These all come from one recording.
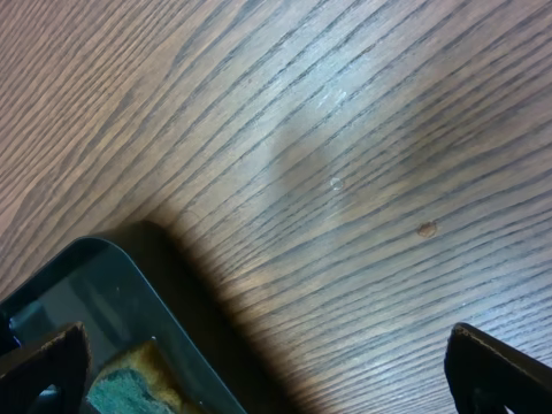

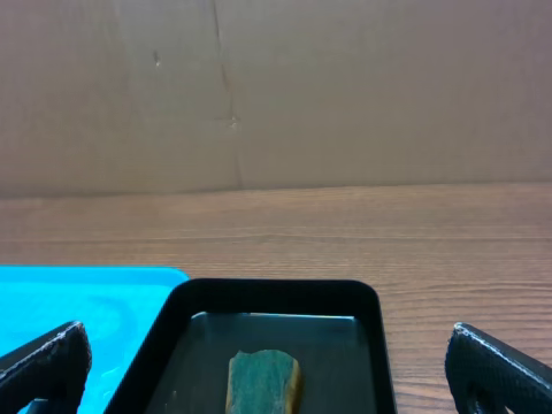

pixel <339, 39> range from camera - 53 cm
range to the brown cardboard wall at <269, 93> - 58 cm
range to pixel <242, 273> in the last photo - 43 cm
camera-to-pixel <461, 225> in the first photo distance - 18 cm
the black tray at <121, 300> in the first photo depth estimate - 25 cm
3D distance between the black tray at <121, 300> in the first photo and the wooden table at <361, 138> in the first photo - 19 cm
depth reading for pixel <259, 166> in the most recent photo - 63 cm
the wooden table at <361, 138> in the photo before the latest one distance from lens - 18 cm
